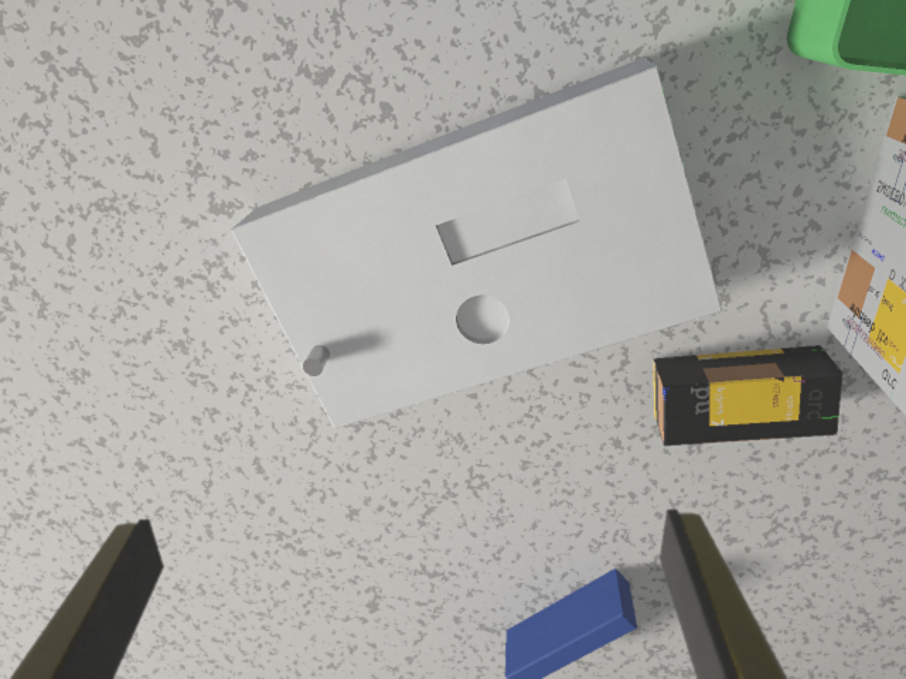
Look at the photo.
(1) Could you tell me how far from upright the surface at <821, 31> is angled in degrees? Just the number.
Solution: 0
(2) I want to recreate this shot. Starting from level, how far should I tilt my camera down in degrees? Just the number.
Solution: 64
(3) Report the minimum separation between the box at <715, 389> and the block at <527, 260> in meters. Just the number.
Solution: 0.027
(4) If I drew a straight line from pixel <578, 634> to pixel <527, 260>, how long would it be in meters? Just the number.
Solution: 0.189
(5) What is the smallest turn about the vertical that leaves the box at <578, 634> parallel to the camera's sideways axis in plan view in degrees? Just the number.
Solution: 41
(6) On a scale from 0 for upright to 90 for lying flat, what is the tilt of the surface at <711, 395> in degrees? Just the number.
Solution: 90
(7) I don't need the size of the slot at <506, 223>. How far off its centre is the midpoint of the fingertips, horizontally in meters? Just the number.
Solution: 0.012
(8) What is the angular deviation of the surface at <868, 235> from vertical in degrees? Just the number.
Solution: 0
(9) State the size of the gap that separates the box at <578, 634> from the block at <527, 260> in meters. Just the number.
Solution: 0.134
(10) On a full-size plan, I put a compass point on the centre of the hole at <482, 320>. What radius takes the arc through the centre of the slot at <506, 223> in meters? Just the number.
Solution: 0.039
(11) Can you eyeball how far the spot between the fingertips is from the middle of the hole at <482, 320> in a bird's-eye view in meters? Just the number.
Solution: 0.040
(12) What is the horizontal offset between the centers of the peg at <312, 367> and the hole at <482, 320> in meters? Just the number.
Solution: 0.067
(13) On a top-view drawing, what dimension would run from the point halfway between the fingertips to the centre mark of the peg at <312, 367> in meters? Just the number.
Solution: 0.083
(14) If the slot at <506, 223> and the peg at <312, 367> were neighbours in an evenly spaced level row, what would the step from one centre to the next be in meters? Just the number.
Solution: 0.092
